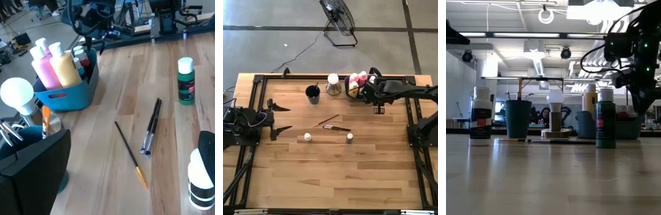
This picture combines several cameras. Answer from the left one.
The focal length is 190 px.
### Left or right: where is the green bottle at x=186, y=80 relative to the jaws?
Confirmed: right.

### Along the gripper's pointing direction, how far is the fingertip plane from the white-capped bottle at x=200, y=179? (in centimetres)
About 7.9cm, forward only.

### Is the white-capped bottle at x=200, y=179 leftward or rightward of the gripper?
Confirmed: right.

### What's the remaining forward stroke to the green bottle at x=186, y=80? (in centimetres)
27.6cm forward.

